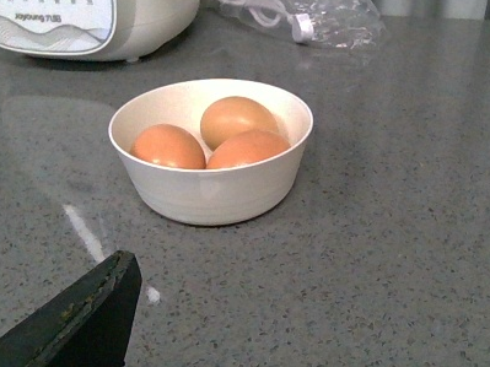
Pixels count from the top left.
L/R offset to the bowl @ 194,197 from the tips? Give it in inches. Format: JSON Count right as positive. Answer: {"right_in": -2.3}
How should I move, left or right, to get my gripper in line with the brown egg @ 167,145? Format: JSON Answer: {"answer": "left"}
